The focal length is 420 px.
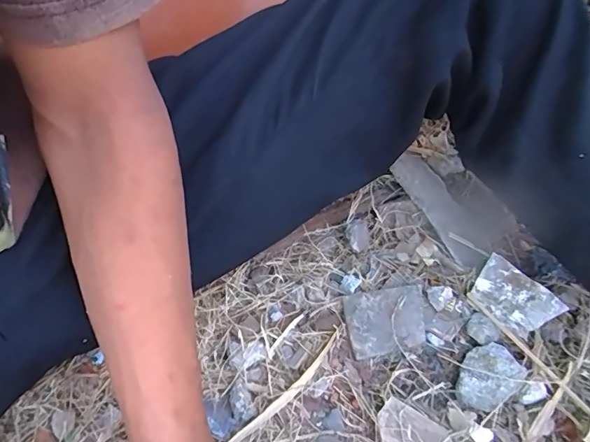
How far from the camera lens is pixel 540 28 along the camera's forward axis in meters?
0.278

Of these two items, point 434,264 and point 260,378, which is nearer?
point 260,378

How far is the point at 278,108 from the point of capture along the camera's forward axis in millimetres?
285

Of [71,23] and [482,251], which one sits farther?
[482,251]

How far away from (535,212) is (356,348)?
0.583 feet

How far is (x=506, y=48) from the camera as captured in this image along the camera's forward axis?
27.9 centimetres

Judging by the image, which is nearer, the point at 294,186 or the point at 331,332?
the point at 294,186

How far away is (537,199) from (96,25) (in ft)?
0.999

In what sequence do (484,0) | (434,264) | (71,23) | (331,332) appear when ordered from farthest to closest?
(434,264) > (331,332) > (484,0) > (71,23)

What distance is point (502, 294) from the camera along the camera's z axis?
37.4 cm

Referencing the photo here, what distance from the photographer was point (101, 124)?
8.43 inches

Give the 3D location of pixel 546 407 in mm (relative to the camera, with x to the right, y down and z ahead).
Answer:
(189, 140, 315)

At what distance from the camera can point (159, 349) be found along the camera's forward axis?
237mm

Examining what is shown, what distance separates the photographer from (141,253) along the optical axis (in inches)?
8.95

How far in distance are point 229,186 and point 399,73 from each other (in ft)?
0.464

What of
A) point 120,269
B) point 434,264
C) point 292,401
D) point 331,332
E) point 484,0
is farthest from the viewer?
point 434,264

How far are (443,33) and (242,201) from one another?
0.575 feet

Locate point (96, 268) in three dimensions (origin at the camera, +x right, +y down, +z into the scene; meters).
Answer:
(-0.107, 0.026, 0.227)

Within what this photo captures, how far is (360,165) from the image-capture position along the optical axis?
309 mm

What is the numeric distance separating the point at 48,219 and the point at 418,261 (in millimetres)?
314

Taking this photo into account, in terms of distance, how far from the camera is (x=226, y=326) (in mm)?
360

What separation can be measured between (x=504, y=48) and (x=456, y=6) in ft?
0.140

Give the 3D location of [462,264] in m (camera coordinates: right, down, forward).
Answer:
(0.159, 0.041, 0.397)
